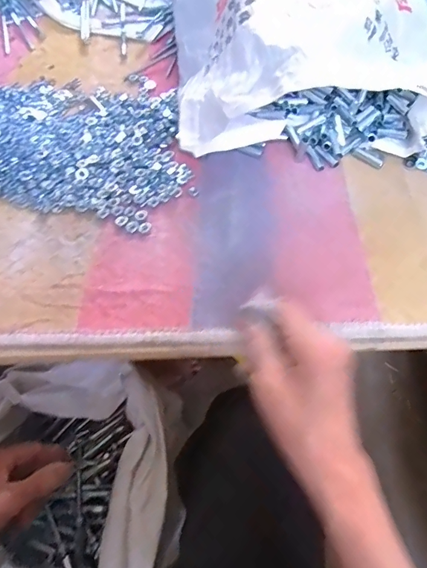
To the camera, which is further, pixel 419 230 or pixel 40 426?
pixel 40 426

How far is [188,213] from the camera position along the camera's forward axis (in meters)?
0.492

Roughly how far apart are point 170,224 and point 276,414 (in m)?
0.272

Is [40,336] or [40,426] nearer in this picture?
[40,336]

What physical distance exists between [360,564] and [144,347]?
0.244m

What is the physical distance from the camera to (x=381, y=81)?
39.1cm

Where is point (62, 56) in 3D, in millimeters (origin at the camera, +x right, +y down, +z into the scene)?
(-255, -389, 679)

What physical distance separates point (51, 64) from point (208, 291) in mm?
512

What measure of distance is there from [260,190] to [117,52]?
40.4 centimetres

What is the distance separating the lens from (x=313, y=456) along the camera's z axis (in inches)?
10.78

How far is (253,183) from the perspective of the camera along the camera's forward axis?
515mm

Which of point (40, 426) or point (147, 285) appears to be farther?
point (40, 426)

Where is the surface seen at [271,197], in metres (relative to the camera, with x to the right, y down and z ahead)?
(0.075, -0.112, 0.503)

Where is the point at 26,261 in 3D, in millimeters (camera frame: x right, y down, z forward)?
(-197, -28, 467)

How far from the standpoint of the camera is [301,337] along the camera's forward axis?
286 mm

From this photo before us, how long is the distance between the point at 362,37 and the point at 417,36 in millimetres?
167

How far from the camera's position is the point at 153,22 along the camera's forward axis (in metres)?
0.709

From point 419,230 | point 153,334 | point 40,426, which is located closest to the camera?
point 153,334

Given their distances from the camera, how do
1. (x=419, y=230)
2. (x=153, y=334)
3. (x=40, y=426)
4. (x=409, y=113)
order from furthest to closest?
1. (x=40, y=426)
2. (x=409, y=113)
3. (x=419, y=230)
4. (x=153, y=334)

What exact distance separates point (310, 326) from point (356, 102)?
41.2 cm

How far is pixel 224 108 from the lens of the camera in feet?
1.363

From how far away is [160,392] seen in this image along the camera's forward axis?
56.4 centimetres

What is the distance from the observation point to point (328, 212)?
0.483 m
